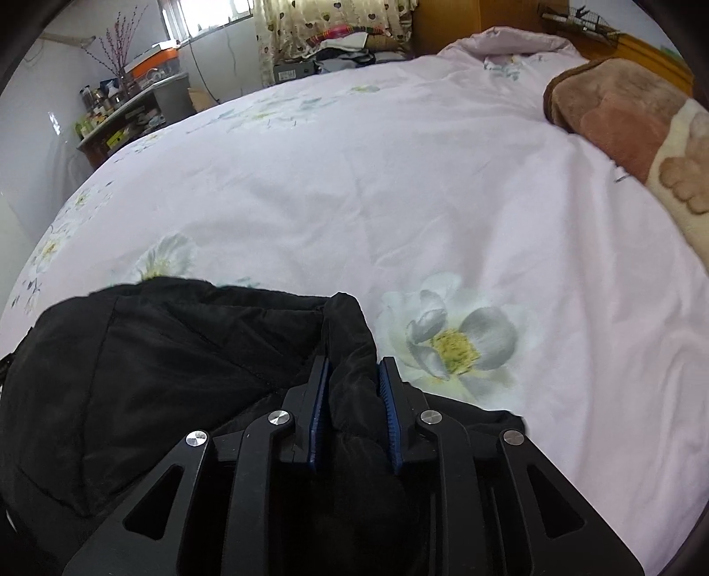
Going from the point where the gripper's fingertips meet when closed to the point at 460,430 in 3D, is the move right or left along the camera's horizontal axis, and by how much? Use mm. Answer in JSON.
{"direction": "right", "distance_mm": 31}

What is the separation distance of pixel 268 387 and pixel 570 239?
242mm

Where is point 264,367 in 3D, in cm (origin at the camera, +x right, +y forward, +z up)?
(-5.0, 14.6, -4.1)

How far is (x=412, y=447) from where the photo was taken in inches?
2.65

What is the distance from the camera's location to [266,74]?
1.110m

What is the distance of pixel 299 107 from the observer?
433 mm

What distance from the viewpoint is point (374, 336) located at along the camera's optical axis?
0.156 m

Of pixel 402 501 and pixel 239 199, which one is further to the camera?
pixel 239 199

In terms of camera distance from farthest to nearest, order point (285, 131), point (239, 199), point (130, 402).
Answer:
point (285, 131)
point (239, 199)
point (130, 402)

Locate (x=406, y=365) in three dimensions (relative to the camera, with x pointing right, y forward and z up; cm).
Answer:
(2.9, 14.4, -3.8)

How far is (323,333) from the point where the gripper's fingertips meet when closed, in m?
0.027

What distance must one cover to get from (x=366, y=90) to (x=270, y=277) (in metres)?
0.507

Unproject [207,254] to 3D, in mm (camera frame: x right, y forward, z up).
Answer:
(-133, 222, 39)

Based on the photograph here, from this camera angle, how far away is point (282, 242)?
21.2cm

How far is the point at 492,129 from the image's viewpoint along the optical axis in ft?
0.940

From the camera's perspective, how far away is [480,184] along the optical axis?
21.8cm

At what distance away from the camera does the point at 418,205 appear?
8.20 inches

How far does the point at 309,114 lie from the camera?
0.389 m

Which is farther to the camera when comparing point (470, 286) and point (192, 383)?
point (470, 286)

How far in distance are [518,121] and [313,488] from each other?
1.644 feet

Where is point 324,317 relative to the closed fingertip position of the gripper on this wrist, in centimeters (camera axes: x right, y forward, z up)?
(-1.6, 1.5, 2.5)

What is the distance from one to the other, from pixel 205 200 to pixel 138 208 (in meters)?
0.165

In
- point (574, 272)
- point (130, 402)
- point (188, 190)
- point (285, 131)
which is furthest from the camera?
point (285, 131)

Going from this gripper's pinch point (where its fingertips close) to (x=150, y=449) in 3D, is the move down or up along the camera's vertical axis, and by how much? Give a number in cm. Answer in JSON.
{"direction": "down", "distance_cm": 5.7}

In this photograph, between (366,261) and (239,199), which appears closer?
(366,261)

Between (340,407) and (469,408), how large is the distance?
0.207 ft
